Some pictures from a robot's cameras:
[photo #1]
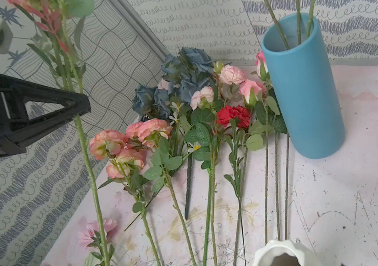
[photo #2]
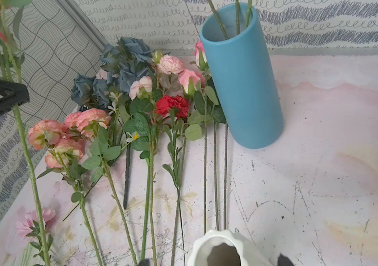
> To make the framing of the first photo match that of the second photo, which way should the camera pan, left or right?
Right.
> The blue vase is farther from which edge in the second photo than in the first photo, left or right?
Right.
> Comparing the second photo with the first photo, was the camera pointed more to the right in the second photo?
Yes.
